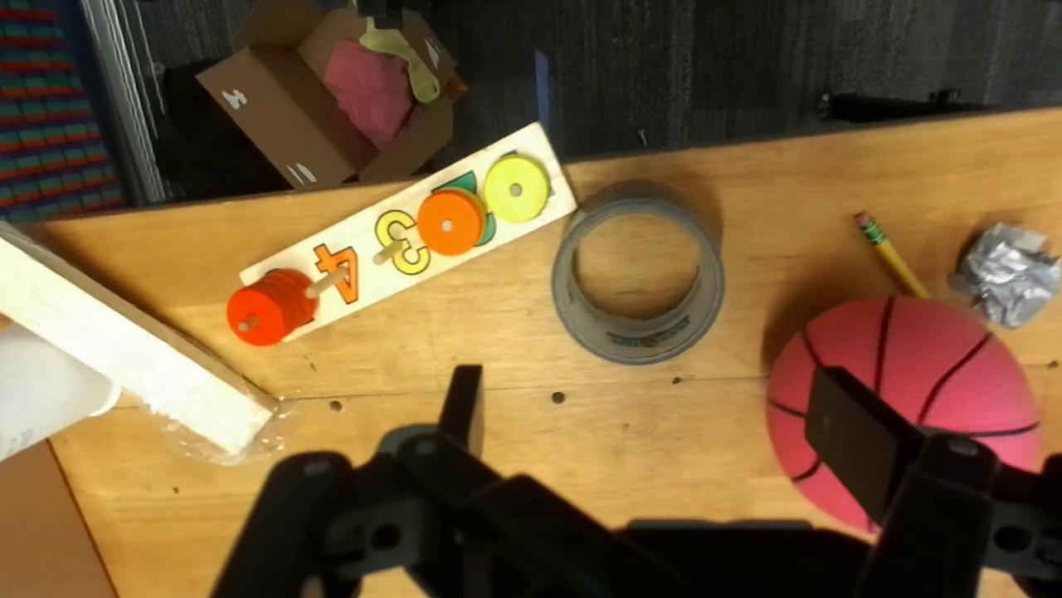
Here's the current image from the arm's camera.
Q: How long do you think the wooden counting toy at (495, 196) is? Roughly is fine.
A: 21 cm
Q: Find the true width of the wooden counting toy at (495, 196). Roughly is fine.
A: 5 cm
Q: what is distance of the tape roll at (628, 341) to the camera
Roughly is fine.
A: 35 cm
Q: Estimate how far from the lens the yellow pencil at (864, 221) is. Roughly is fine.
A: 33 cm
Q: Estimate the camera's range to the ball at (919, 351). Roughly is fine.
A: 27 cm
